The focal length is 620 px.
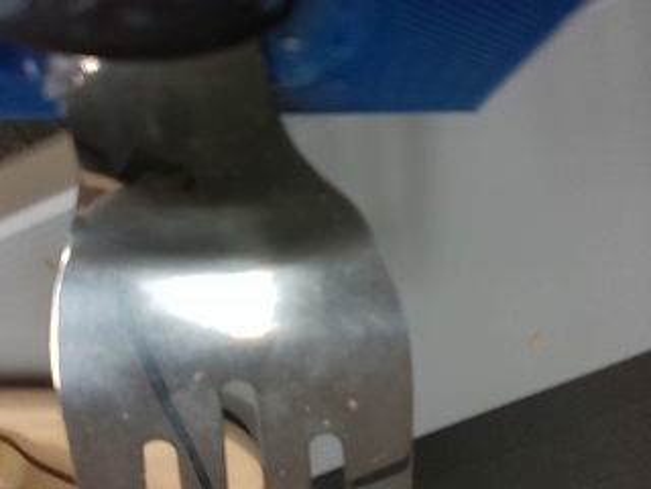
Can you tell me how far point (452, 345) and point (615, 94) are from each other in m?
0.109

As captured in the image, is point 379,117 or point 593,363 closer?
point 379,117

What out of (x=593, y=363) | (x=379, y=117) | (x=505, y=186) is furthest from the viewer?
(x=593, y=363)

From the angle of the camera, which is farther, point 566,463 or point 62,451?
point 566,463

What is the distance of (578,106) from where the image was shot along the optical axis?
17.7 centimetres

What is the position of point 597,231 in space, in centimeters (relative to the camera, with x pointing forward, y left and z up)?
(21.3, -8.9, 0.4)

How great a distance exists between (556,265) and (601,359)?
0.071 meters

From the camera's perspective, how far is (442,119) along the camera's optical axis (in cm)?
17.0

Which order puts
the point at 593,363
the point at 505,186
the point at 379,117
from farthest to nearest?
the point at 593,363, the point at 505,186, the point at 379,117

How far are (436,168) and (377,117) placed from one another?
0.026 m

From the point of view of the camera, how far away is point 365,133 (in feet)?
0.553

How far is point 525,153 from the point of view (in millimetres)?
184

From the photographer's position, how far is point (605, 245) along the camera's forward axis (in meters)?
0.219

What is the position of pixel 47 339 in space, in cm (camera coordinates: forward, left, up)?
(19.7, 9.0, -3.1)

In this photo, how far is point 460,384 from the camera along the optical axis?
0.260 meters

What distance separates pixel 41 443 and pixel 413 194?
143 millimetres

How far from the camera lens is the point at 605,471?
0.392 meters

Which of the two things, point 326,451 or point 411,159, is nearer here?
point 411,159

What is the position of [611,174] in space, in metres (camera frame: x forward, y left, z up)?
(0.197, -0.087, 0.021)

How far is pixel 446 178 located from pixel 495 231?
0.103 feet

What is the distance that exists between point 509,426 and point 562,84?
313 mm

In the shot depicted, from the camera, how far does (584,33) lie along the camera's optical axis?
162 millimetres

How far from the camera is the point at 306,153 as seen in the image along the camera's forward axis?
0.170m
